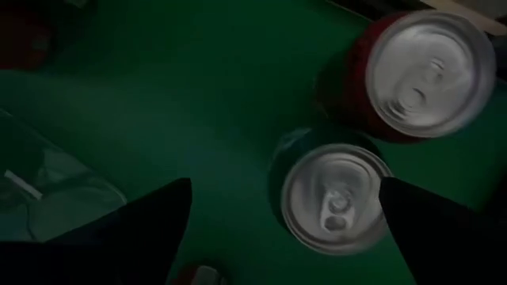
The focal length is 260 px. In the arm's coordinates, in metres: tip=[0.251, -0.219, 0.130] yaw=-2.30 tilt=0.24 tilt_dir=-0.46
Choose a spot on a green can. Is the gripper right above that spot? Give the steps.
Green can: at (328, 171)
Where the gripper would land: (275, 144)
Error right in the picture ≈ 0.024 m
Error up in the picture ≈ 0.003 m
Picture right, in the arm's axes = (cos(yaw), sin(yaw)) = (cos(-2.30), sin(-2.30)) = (-0.666, -0.746)
Picture up, in the arm's axes = (-sin(yaw), cos(yaw)) = (0.746, -0.666)
Move = error right × picture right + error up × picture up = 0.024 × (-0.666, -0.746) + 0.003 × (0.746, -0.666) = (-0.014, -0.020) m
New position = tip + move = (0.251, -0.219) + (-0.014, -0.020) = (0.237, -0.239) m
Distance to move = √((-0.014)² + (-0.020)²) = 0.024 m
Lined up (within 0.02 m)? 0.024 ≥ 0.02, so no
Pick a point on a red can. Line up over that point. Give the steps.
Red can: at (414, 93)
Where the gripper would land: (275, 144)
Error right in the picture ≈ 0.063 m
Error up in the picture ≈ 0.040 m
Picture right, in the arm's axes = (cos(yaw), sin(yaw)) = (cos(-2.30), sin(-2.30)) = (-0.666, -0.746)
Picture up, in the arm's axes = (-sin(yaw), cos(yaw)) = (0.746, -0.666)
Move = error right × picture right + error up × picture up = 0.063 × (-0.666, -0.746) + 0.040 × (0.746, -0.666) = (-0.012, -0.074) m
New position = tip + move = (0.251, -0.219) + (-0.012, -0.074) = (0.239, -0.293) m
Distance to move = √((-0.012)² + (-0.074)²) = 0.075 m
Lined up to begin with (within 0.02 m)? 0.075 ≥ 0.02, so no
